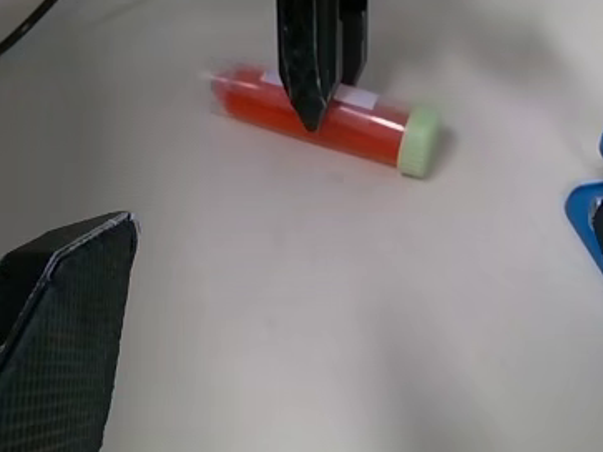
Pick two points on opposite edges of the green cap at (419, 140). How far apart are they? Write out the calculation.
Real size ≈ 3.1 cm
Edges: (411, 174), (427, 108)
Size in the image = √((427 − 411)² + (174 − 108)²) = 68 px
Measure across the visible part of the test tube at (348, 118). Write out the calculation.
Real size ≈ 10.7 cm
Edges: (215, 75), (435, 147)
Size in the image = √((435 − 215)² + (147 − 75)²) = 231 px
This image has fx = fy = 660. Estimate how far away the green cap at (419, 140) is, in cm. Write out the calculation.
Distance from the camera = focal length × real size / size in the image = 660 × 3.1 / 68 = 30.1 cm
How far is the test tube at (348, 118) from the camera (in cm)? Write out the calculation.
Distance from the camera = focal length × real size / size in the image = 660 × 10.7 / 231 = 30.6 cm
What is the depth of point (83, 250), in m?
0.08
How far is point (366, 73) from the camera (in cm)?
34.8
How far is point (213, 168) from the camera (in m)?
0.30
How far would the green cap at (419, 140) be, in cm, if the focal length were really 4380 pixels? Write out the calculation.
Distance from the camera = focal length × real size / size in the image = 4380 × 3.1 / 68 = 199.7 cm
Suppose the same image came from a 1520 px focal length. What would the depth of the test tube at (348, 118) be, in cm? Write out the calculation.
Distance from the camera = focal length × real size / size in the image = 1520 × 10.7 / 231 = 70.4 cm
